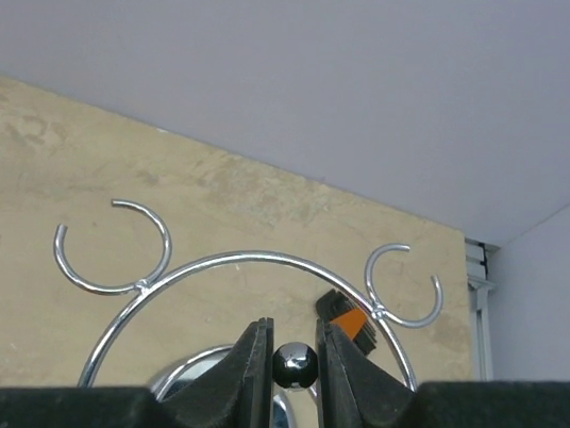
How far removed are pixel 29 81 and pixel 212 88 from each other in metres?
0.20

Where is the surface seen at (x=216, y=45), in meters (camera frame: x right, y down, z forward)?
(-0.064, -0.158, 0.443)

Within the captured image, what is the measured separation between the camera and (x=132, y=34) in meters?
0.45

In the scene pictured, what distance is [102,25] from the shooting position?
44.5 cm

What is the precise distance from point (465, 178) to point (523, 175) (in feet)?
0.21

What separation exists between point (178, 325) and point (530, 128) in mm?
397

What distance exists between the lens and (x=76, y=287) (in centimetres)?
42.0

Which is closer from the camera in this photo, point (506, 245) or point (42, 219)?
point (42, 219)

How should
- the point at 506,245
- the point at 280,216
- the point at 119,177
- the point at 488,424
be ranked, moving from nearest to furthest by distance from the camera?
the point at 488,424 → the point at 119,177 → the point at 280,216 → the point at 506,245

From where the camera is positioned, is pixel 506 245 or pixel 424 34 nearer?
pixel 424 34

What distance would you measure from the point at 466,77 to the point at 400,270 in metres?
0.23

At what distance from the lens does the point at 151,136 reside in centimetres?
53.1

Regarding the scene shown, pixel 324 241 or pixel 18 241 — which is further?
pixel 324 241

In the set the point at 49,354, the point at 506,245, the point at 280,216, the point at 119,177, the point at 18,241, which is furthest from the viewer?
the point at 506,245

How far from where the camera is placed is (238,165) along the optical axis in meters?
0.55

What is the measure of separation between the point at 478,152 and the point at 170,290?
1.159 feet

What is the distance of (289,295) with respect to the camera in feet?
1.58

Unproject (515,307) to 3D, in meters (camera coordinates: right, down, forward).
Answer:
(0.291, 0.117, 0.565)

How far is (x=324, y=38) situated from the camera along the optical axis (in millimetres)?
417

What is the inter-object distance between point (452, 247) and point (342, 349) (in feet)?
1.74

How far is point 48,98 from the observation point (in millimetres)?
514

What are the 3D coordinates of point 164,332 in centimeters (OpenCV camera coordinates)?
(-11.0, 10.9, 42.4)

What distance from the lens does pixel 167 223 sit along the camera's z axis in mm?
482
